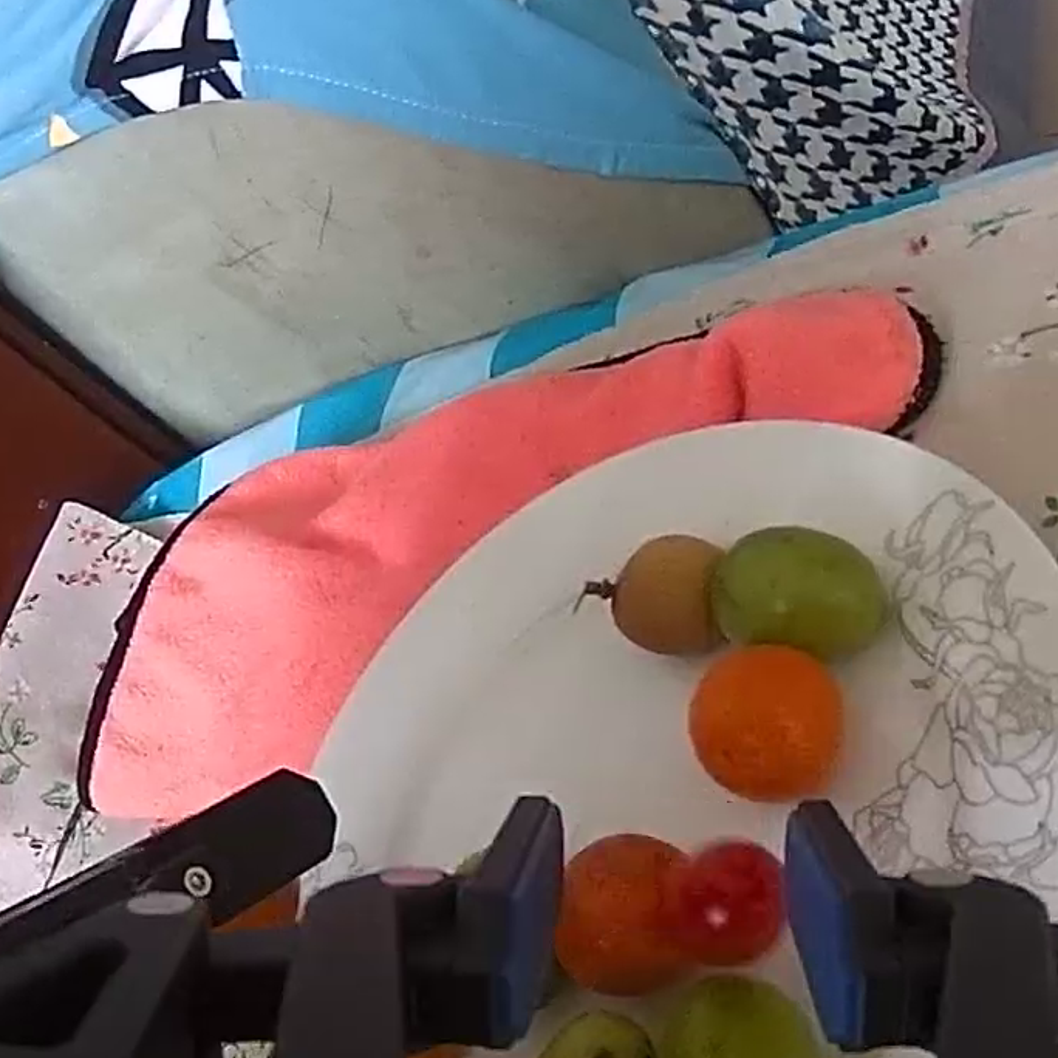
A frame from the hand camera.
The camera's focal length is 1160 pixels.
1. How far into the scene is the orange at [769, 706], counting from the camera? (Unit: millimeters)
Close to 209mm.
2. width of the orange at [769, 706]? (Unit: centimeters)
Approximately 2.9cm.
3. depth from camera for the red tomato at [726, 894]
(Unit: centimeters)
Depth: 19.4cm.
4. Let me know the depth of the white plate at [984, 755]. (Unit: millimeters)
199mm.
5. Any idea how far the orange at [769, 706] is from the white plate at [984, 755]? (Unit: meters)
The distance is about 0.040m.
